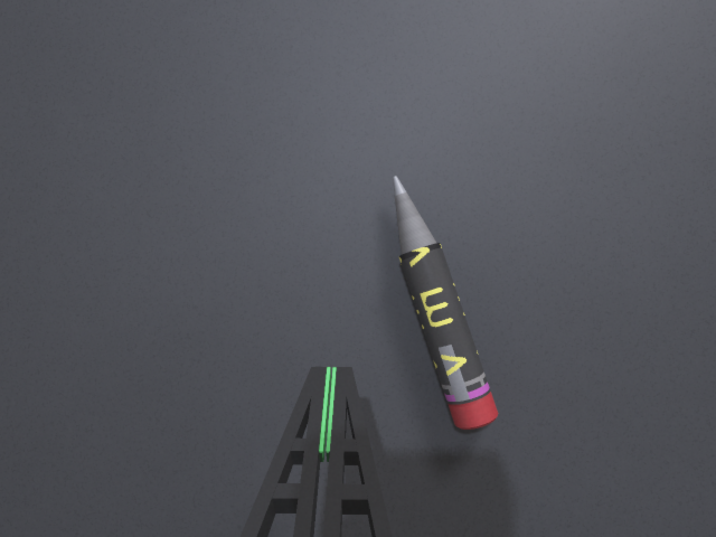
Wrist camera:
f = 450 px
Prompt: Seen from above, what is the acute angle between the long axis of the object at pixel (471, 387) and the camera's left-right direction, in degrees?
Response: 72

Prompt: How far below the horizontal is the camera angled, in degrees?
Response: 85

